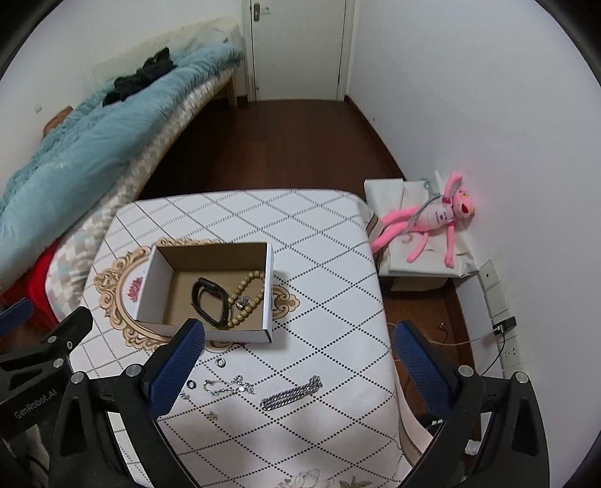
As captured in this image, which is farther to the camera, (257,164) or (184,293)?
(257,164)

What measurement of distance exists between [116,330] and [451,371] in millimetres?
441

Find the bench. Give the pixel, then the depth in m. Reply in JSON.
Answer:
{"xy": [319, 263], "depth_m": 0.376}

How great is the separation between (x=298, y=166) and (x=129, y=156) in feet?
3.043

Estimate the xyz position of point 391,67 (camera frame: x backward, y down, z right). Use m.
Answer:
(-0.939, -1.098, 0.542)

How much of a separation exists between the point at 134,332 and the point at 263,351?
21.9 centimetres

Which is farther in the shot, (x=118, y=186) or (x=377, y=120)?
(x=377, y=120)

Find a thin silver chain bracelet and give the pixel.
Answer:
(229, 387)

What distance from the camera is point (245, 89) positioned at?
1.749m

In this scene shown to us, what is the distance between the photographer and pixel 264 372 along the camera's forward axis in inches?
11.02

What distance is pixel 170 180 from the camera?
3.877ft

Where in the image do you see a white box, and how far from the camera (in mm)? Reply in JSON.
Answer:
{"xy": [208, 264], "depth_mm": 344}

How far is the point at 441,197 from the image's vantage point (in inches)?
27.08

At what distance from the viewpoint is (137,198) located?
0.565m

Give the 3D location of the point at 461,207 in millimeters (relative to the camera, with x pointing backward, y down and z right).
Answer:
(-591, -151, 513)

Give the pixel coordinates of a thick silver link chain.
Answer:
(291, 393)

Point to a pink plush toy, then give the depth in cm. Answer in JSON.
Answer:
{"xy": [432, 222], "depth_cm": 70.0}

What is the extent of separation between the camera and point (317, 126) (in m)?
1.558

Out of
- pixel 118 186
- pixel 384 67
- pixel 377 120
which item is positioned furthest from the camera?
pixel 377 120

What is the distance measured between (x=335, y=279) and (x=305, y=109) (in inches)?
75.68

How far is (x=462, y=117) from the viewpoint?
0.561 m

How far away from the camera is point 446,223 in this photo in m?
0.677
